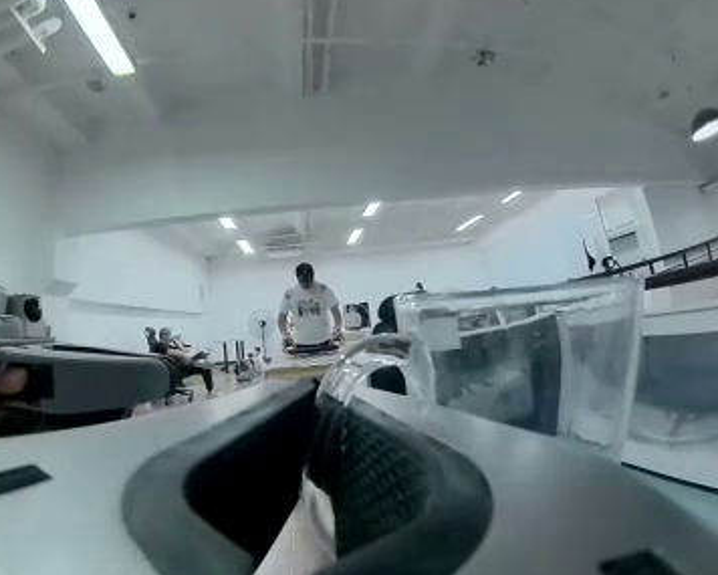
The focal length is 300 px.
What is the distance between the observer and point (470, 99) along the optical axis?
3035 millimetres

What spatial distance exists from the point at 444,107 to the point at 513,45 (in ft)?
3.691

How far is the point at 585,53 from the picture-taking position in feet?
9.053

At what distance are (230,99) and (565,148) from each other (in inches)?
160.61

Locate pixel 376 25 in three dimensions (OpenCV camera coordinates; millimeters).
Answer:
(218, -2384, 2175)

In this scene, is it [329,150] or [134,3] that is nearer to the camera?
[134,3]

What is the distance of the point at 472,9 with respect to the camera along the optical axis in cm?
209.3

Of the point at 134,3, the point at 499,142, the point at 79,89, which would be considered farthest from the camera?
the point at 499,142

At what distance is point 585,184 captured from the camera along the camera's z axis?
11.110 ft

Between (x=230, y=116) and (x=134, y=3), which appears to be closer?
(x=134, y=3)

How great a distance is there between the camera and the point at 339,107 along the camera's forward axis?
2.784 metres

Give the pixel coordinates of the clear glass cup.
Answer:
[551,360]

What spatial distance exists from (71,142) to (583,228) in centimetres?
796.9

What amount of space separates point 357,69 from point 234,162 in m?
1.645

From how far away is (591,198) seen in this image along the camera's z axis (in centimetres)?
492.3

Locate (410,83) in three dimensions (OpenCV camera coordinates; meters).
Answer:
(0.628, -2.241, 2.918)

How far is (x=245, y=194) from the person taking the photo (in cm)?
263.1

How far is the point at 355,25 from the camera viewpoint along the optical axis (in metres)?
2.140
